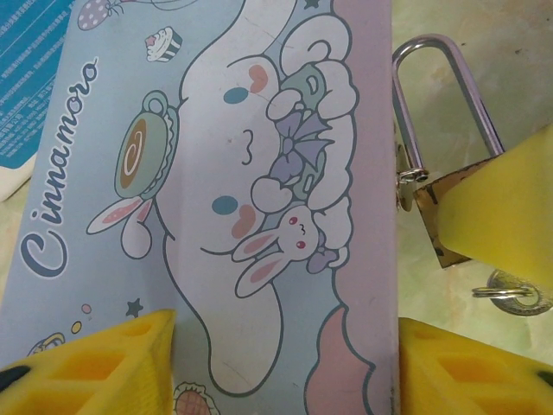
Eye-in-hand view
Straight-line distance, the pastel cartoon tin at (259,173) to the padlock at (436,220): 4.8 cm.
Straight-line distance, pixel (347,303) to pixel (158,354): 4.5 cm.
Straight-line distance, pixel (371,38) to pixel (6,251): 26.1 cm.
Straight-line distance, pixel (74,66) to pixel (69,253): 7.2 cm.
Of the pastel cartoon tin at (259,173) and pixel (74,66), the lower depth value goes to the pastel cartoon tin at (259,173).
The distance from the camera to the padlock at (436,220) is 8.9 cm.
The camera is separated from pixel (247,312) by 8.2 cm.
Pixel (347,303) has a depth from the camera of 7.4 cm.
